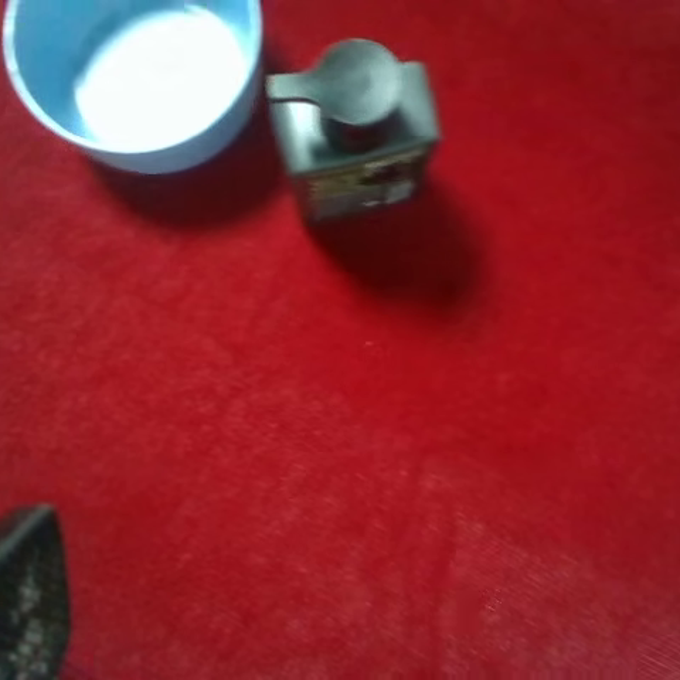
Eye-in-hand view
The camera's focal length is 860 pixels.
wrist-cam end effector alignment to the bowl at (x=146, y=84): left: 10 centimeters / up: 2 centimeters
the bowl z distance from camera: 44 centimeters
